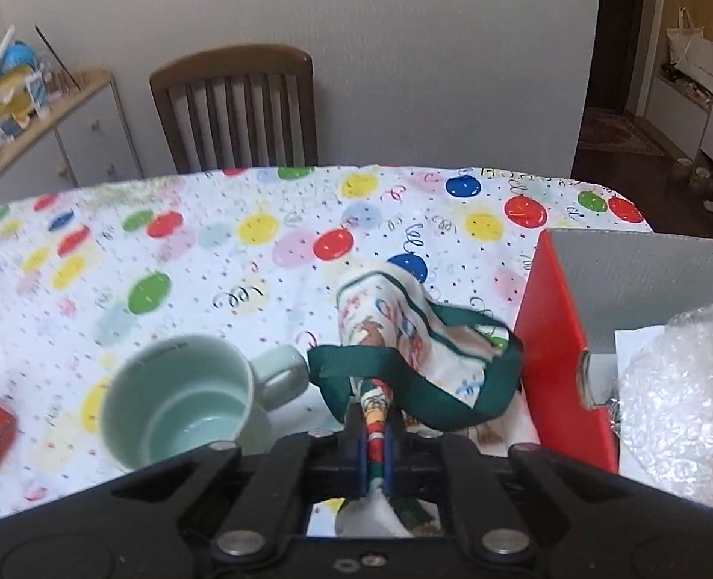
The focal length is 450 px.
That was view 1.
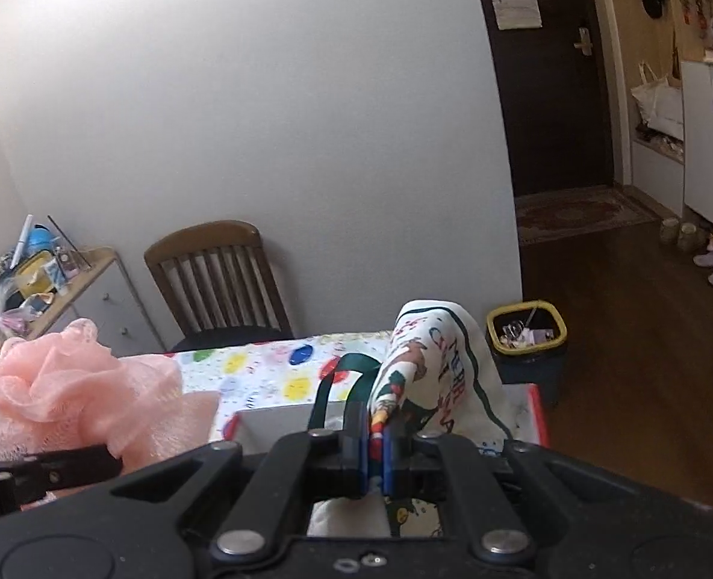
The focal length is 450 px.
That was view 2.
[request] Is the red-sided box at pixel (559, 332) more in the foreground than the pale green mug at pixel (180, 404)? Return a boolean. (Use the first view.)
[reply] true
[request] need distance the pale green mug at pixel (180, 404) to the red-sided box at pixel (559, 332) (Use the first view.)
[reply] 21.5 cm
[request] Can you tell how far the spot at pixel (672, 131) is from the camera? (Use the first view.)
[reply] 207.1 cm
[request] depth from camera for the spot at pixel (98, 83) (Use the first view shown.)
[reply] 95.2 cm
